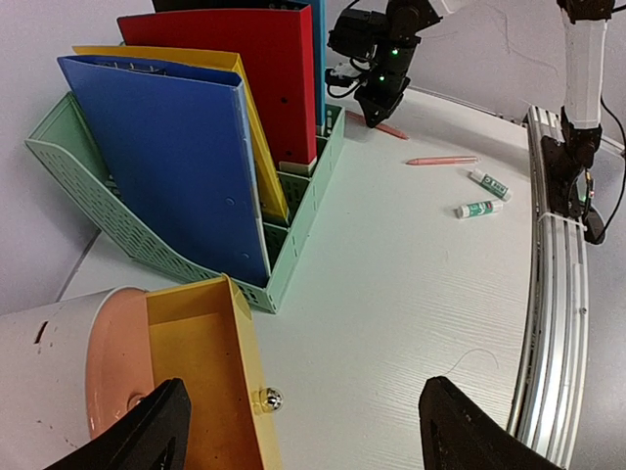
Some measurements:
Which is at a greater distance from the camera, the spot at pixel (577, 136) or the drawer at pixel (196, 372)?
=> The spot at pixel (577, 136)
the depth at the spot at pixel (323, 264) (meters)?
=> 0.470m
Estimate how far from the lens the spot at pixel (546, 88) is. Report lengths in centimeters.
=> 54.8cm
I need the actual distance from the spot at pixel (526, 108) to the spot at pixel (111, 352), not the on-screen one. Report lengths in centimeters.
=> 84.7cm
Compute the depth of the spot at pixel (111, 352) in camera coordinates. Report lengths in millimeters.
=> 190mm
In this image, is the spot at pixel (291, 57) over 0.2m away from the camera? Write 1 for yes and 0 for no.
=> 1
